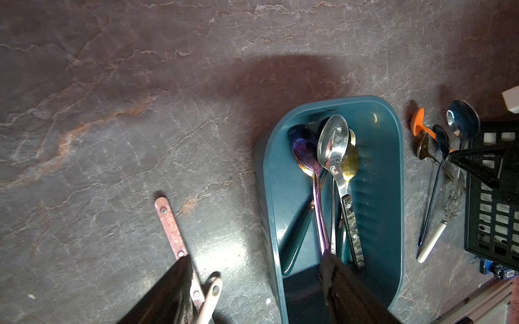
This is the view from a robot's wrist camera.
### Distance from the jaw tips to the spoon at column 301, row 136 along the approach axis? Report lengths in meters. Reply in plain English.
The forward offset of the spoon at column 301, row 136 from the gripper's fingertips along the gripper's axis is 0.145 m.

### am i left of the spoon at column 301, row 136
Yes.

